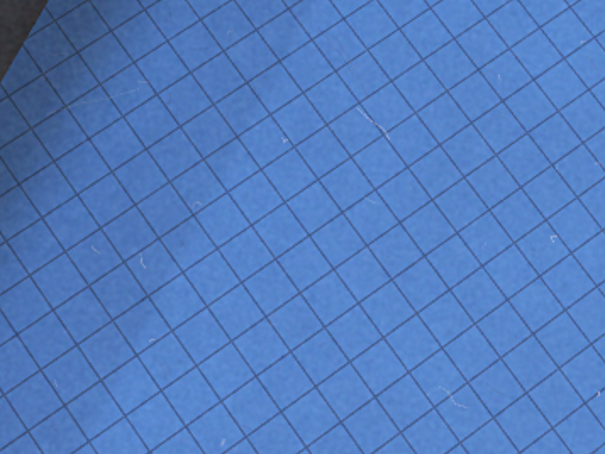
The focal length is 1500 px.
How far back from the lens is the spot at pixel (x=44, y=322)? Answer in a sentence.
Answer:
That's 20 in.
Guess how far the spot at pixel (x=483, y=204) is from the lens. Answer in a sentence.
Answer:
The camera is 21 in from the spot at pixel (x=483, y=204).
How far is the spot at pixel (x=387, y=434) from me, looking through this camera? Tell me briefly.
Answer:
20 in.
